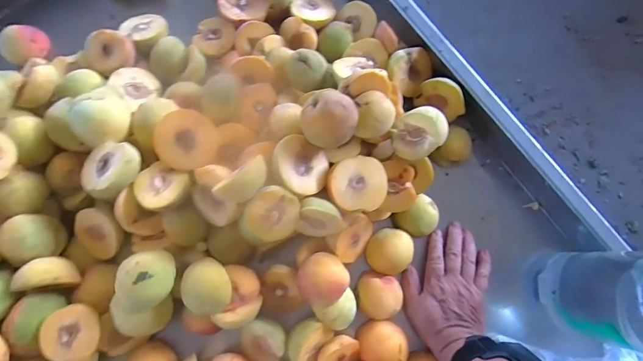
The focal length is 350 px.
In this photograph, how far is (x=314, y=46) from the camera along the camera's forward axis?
48.7 centimetres

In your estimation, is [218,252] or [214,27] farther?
[214,27]

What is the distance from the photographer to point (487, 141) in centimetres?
48.0

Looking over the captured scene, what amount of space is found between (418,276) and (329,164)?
17.7cm

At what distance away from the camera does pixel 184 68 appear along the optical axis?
47.2cm

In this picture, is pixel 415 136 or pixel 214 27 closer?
pixel 415 136

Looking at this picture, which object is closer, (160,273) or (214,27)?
(160,273)

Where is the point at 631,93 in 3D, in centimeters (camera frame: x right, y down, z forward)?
(83.5, -23.4, 95.5)

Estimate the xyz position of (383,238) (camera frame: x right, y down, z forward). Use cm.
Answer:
(7.6, 7.1, 43.7)

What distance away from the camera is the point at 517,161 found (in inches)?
18.31

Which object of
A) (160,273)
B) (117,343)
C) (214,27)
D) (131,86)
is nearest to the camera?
(160,273)

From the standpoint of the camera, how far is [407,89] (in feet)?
1.563

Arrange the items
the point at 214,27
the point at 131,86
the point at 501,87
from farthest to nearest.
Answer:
the point at 501,87 → the point at 214,27 → the point at 131,86

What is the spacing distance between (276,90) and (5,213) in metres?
0.343

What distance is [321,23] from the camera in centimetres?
49.2

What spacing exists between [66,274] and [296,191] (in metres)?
0.273

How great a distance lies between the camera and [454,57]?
0.459m

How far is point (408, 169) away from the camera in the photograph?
420mm

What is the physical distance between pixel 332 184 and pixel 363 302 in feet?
0.488

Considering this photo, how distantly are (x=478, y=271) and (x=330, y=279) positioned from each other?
193mm

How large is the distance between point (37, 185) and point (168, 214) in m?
0.167

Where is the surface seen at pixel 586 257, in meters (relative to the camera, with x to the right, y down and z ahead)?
(0.320, 0.092, 0.427)

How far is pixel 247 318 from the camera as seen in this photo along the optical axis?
0.390 metres
